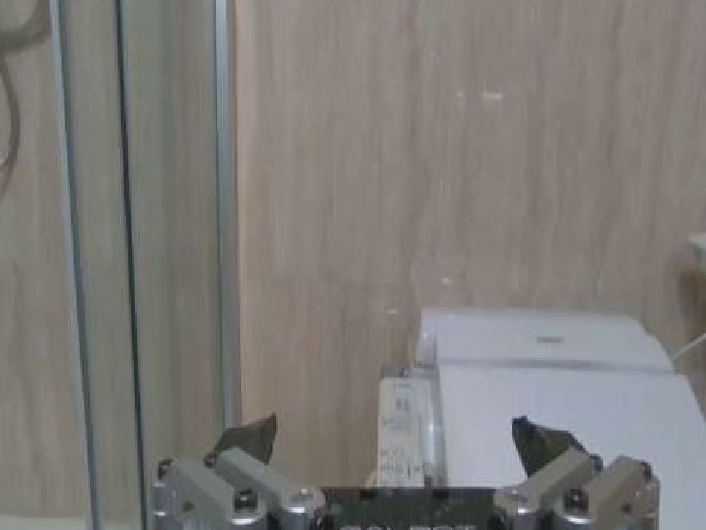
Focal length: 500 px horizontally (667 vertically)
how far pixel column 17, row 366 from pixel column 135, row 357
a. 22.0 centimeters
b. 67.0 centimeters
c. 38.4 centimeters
b. 67.0 centimeters

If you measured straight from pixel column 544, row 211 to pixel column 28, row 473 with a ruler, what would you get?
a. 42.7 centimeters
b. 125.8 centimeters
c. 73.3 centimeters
b. 125.8 centimeters

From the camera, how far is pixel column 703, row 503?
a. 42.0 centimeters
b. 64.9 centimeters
b. 64.9 centimeters

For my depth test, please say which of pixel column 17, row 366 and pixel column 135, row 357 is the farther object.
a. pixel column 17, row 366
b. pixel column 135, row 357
a. pixel column 17, row 366

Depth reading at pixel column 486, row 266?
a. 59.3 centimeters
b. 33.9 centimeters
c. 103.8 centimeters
c. 103.8 centimeters

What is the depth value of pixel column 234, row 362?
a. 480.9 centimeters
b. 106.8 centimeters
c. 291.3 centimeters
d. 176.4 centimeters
b. 106.8 centimeters

